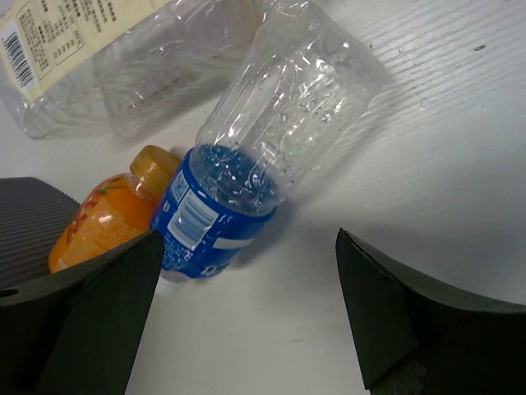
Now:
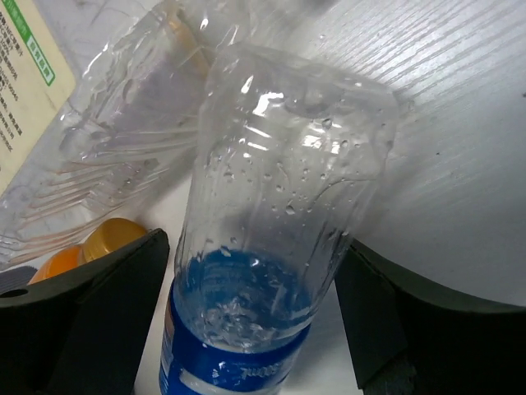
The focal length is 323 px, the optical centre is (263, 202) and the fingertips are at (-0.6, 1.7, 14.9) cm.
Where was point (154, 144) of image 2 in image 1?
[206, 58]
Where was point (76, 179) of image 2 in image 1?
[136, 71]
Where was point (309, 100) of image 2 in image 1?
[328, 47]
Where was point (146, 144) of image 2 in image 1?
[202, 56]
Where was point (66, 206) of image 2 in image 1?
[114, 97]
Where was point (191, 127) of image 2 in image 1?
[234, 55]
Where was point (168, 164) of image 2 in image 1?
[201, 83]
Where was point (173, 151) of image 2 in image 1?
[214, 70]
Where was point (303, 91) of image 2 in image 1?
[325, 38]
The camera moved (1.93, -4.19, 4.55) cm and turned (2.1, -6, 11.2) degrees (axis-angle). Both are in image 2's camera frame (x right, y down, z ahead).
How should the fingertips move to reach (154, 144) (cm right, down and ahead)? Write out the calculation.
Same point in image 1: (206, 58)
Lens distortion: small
With the camera's turn undone = (206, 58) rotated by (-2.1, 6, -11.2) degrees = (216, 84)
Shift in x = 216 - 154 = 62 px
Pixels from centre = 216 - 263 = -47 px
Depth = (focal length * move right - pixels from centre * move ahead) / shift = (323 * 1.93 - (-47) * 4.55) / 62 = (623.39 - (-213.85)) / 62 = 837.24 / 62 = 13.5 cm
Right of the camera = (x - centre x) * depth / focal length = (154 - 263) * 13.5 / 323 = -4.6 cm
Down from the camera = (y - centre y) * depth / focal length = (144 - 202) * 13.5 / 323 = -2.4 cm
From the fingertips = (right, down, depth) - fingertips = (-4.6, -2.4, 13.5) - (-0.6, 1.7, 14.9) = (-4.0, -4.1, -1.4) cm
Between the fingers? no
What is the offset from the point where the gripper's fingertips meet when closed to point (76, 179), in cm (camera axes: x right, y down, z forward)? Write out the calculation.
Same point in image 1: (136, 71)
Lens distortion: small
With the camera's turn undone = (136, 71) rotated by (-2.1, 6, -11.2) degrees = (154, 112)
Shift in x = 154 - 76 = 78 px
Pixels from centre = 154 - 263 = -109 px
Depth = (focal length * move right - pixels from centre * move ahead) / shift = (323 * 1.93 - (-109) * 4.55) / 78 = (623.39 - (-495.95)) / 78 = 1119.34 / 78 = 14.4 cm
Right of the camera = (x - centre x) * depth / focal length = (76 - 263) * 14.4 / 323 = -8.3 cm
Down from the camera = (y - centre y) * depth / focal length = (179 - 202) * 14.4 / 323 = -1.0 cm
From the fingertips = (right, down, depth) - fingertips = (-8.3, -1.0, 14.4) - (-0.6, 1.7, 14.9) = (-7.7, -2.7, -0.5) cm
Between the fingers? no
